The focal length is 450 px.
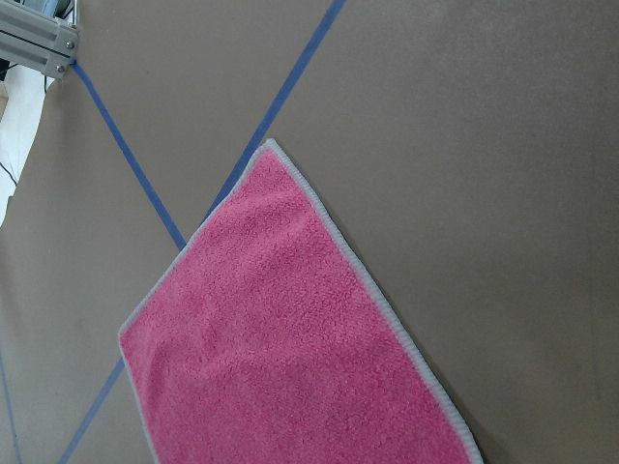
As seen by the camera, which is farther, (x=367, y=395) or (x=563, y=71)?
(x=367, y=395)

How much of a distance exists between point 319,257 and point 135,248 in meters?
0.222

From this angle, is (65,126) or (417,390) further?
(65,126)

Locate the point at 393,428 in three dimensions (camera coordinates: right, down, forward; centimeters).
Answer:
(4.1, 9.8, 22.1)

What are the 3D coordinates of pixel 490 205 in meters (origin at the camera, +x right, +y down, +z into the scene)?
(0.084, -0.012, 0.208)

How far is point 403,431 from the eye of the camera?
21.7 cm

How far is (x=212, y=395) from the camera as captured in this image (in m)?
0.312

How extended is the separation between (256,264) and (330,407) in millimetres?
101

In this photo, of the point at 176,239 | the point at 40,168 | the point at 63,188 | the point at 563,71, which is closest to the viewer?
the point at 563,71

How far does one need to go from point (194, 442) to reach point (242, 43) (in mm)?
298

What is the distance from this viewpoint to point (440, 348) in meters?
0.215

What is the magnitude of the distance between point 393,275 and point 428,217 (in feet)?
0.118

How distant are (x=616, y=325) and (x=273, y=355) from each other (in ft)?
0.592

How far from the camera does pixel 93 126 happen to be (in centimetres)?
50.3

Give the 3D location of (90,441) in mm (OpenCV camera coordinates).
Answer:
(-211, 203, 427)

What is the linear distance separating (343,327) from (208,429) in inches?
5.50

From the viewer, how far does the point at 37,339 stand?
0.538 m

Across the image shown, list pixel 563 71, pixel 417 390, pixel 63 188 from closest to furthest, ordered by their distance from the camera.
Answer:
pixel 563 71, pixel 417 390, pixel 63 188

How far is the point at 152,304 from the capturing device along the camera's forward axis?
379 mm

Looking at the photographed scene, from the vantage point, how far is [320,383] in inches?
9.92

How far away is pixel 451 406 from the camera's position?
20.6 cm

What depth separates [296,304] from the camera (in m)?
0.271

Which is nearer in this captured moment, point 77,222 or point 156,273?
point 156,273
